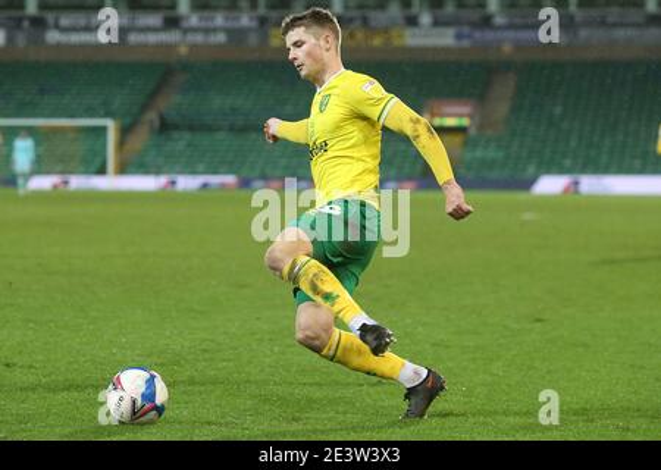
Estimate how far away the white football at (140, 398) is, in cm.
1395.3
